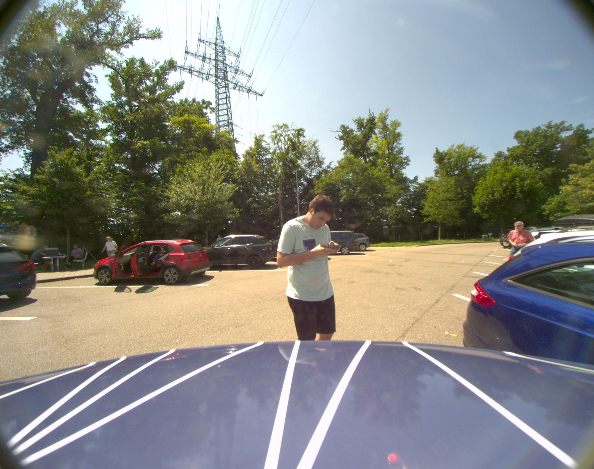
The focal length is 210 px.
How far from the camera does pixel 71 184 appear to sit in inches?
464

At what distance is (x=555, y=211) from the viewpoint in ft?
99.6

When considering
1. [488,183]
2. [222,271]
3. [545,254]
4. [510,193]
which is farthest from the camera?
[488,183]

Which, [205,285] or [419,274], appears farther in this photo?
[419,274]

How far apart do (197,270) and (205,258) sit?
2.55 feet

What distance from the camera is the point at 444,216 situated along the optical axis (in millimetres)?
27425

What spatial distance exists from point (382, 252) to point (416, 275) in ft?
30.5

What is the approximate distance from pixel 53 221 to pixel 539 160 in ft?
250

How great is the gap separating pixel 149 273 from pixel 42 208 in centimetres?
973

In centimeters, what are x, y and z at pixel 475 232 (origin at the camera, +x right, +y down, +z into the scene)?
(3186, -72, 3750)

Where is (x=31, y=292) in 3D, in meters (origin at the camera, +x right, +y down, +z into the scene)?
(-7.00, 1.45, 5.47)

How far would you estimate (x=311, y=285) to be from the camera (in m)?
1.80

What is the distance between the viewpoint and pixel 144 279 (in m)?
6.96

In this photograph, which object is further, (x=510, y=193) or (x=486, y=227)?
(x=486, y=227)

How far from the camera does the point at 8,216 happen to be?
15405 millimetres

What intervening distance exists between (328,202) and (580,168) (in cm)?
1956

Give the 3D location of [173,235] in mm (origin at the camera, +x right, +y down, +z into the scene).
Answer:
(-12365, -130, 20735)

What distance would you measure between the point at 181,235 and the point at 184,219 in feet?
16.4

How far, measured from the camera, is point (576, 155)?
44.0m

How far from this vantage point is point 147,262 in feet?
23.4

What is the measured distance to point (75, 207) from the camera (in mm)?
11647

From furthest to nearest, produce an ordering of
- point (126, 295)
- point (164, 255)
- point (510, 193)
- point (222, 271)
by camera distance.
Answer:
point (510, 193), point (222, 271), point (164, 255), point (126, 295)

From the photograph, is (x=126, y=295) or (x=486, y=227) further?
(x=486, y=227)
